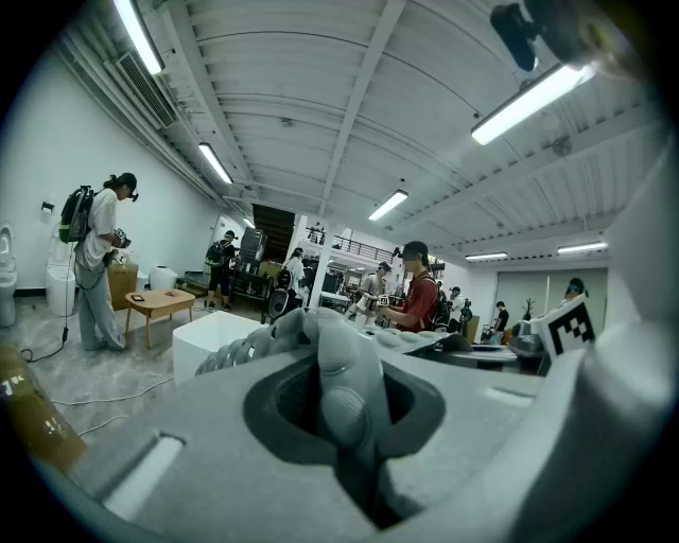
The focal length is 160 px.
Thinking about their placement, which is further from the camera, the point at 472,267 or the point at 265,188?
the point at 472,267

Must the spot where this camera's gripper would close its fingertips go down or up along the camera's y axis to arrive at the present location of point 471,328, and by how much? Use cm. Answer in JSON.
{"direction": "down", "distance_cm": 201.4}

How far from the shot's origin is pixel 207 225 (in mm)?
3753

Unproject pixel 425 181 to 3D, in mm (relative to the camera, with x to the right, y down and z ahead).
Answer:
(1311, -1295, 2027)

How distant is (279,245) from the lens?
5.225 meters

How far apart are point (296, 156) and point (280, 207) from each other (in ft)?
5.879

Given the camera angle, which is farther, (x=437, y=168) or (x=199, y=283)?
(x=199, y=283)

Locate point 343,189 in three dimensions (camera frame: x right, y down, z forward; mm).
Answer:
(107, -1507, 2836)

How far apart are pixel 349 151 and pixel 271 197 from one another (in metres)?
2.650

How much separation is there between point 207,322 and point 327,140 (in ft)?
7.963

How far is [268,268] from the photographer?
3669mm

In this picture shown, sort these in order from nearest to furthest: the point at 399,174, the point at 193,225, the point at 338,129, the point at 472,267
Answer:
the point at 338,129, the point at 399,174, the point at 193,225, the point at 472,267

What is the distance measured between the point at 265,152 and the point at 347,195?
168.3 centimetres

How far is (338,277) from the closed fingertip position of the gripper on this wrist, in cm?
435.3

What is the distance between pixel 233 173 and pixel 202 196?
1.338m

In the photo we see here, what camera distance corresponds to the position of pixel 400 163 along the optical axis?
1.850 metres

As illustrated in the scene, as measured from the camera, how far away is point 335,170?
2.145 m

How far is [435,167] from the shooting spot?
1.691 meters

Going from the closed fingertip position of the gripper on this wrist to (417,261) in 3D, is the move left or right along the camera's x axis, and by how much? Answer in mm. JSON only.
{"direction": "right", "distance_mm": 594}

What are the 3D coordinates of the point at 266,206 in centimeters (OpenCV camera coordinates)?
(-193.6, -172.3, 402.0)

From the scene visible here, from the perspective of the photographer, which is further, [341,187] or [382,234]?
[382,234]

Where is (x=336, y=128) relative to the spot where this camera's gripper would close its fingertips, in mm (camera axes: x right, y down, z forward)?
(-16, -1701, 1413)

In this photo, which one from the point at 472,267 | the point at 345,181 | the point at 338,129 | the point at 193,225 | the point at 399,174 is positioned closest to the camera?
the point at 338,129

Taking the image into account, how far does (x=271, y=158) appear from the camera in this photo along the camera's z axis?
7.377 feet

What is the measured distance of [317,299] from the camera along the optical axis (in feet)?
12.638

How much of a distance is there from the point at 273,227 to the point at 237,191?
1.527m

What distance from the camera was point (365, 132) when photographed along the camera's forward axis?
4.879ft
